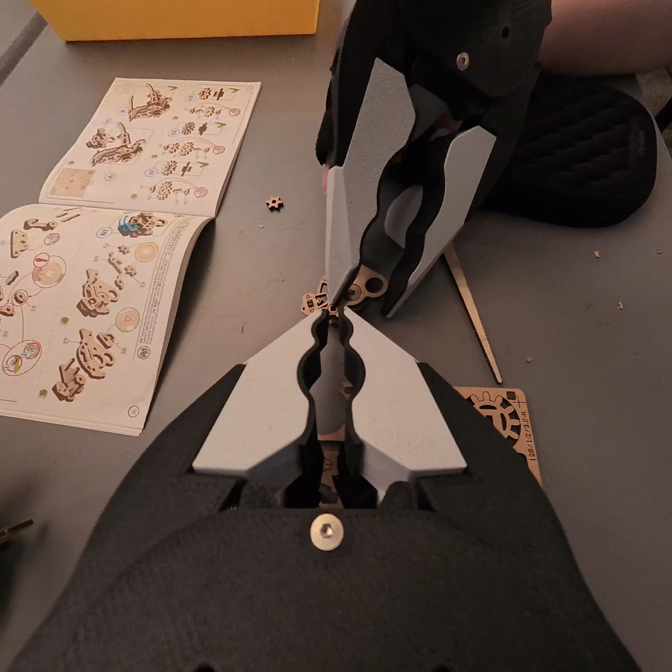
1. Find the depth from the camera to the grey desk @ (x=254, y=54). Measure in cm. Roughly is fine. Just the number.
27
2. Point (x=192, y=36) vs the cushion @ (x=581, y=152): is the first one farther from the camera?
yes
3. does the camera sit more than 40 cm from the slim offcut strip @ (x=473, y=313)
no
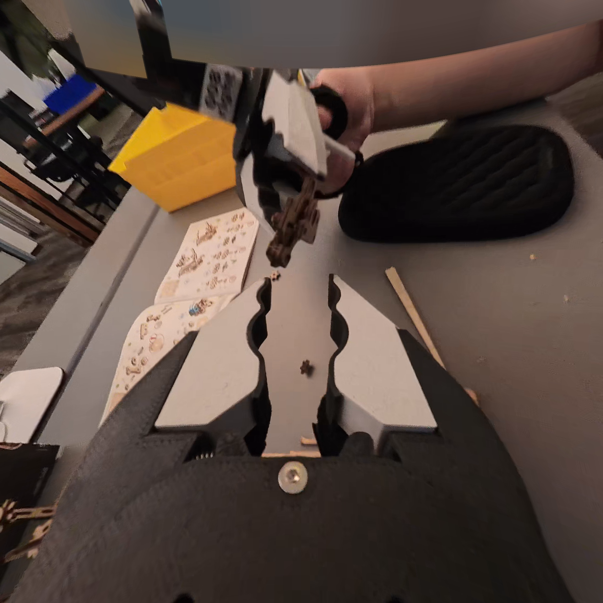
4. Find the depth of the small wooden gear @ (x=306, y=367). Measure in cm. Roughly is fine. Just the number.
20
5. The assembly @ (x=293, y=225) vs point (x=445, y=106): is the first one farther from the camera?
no
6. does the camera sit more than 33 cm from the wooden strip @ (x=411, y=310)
no
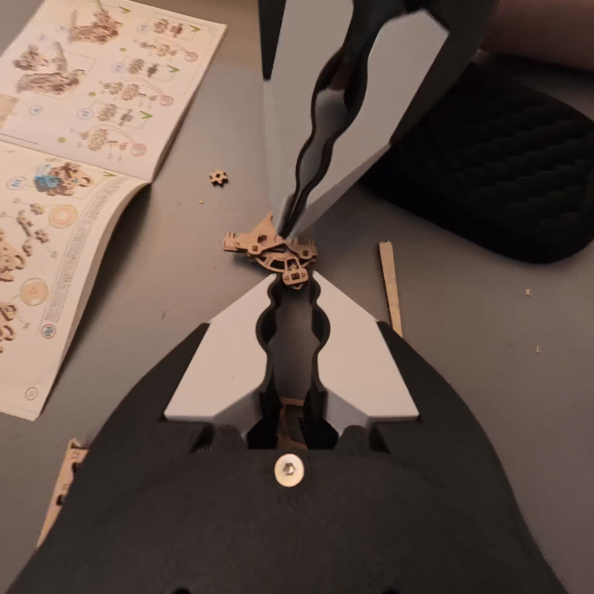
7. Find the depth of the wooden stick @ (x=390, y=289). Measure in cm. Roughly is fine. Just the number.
16
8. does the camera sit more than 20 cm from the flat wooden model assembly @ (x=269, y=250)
no
